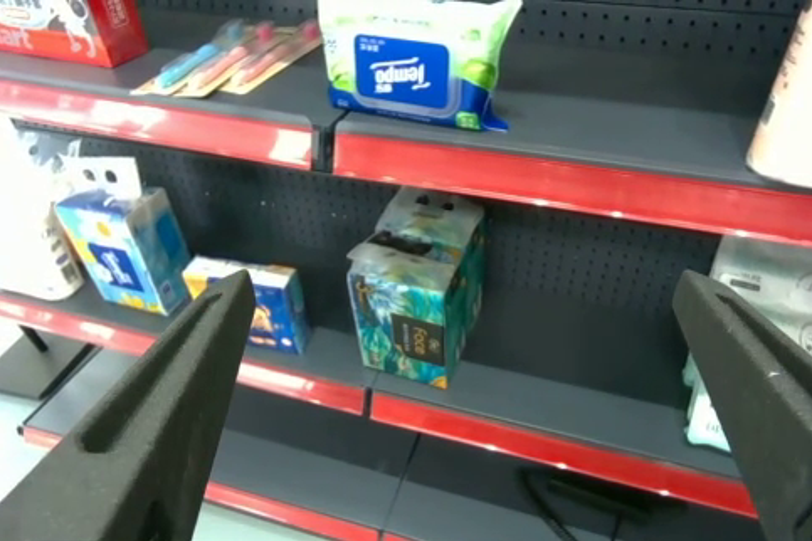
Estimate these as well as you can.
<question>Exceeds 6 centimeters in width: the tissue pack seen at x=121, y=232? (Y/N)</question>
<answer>Y</answer>
